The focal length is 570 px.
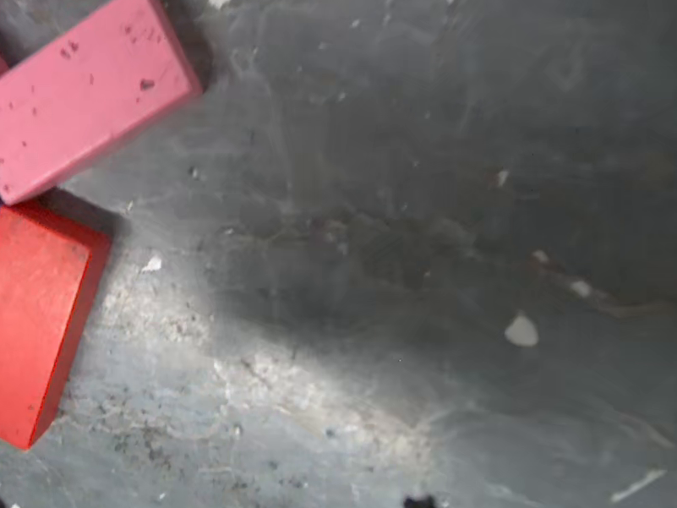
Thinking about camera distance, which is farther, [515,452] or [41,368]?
[515,452]

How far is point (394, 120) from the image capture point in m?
0.150

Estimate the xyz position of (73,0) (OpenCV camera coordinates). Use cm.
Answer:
(-7.4, -6.6, 14.2)

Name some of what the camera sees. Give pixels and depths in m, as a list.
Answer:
- red block [23, 322]: 0.143 m

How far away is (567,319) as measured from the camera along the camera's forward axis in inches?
6.30

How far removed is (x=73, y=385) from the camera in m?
0.162

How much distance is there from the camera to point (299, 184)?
0.153 m

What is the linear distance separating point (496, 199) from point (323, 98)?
0.049 metres

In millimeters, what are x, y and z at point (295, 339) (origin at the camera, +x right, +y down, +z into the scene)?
(-13, 22, 161)

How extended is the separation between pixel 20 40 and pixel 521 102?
135 millimetres

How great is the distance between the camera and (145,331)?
6.29 inches

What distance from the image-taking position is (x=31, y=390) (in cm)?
14.7

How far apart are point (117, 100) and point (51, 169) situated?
0.98 inches

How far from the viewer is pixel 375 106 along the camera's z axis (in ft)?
0.490

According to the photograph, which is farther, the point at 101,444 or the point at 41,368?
the point at 101,444

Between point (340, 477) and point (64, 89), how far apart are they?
124mm

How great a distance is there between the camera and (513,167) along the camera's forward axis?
152mm
